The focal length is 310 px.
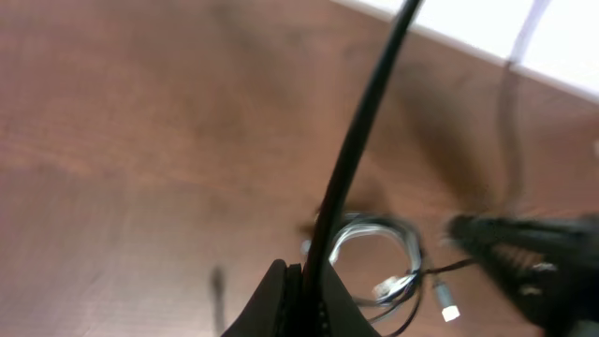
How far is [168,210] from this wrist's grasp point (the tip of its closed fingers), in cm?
31.3

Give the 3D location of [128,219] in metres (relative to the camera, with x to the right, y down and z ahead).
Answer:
(-0.199, 0.058, 0.347)

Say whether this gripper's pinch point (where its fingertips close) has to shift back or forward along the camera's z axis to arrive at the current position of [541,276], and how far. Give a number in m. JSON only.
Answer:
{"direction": "forward", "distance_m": 0.100}

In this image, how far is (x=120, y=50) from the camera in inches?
14.73

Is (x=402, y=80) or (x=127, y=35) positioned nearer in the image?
(x=127, y=35)

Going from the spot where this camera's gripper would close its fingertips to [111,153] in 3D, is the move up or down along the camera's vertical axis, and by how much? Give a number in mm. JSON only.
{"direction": "up", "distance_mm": 51}

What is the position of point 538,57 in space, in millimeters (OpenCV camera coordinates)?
(485, -228, 616)

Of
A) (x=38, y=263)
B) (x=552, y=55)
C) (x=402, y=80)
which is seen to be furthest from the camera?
(x=552, y=55)

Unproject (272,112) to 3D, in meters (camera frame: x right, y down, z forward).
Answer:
(-0.041, -0.080, 0.434)

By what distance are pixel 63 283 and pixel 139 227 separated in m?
0.089

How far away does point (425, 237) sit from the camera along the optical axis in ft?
1.626

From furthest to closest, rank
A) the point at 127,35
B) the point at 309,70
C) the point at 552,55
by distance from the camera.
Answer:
the point at 552,55
the point at 309,70
the point at 127,35

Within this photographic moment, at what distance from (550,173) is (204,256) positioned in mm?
711

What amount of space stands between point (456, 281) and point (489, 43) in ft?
1.485

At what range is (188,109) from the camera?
39.3 cm

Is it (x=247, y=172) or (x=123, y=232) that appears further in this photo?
(x=247, y=172)

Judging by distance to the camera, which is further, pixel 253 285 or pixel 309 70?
pixel 309 70

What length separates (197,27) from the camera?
415 mm

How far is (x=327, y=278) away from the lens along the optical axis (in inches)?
3.07

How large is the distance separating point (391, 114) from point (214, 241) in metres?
0.344

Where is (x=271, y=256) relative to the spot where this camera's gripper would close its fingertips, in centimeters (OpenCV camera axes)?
(-3.8, 8.1, 30.5)

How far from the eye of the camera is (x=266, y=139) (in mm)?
424

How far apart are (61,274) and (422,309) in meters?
0.479

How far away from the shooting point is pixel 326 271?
0.083m

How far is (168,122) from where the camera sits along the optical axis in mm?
381

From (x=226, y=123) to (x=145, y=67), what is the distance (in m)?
0.120

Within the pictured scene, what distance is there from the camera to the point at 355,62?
503mm
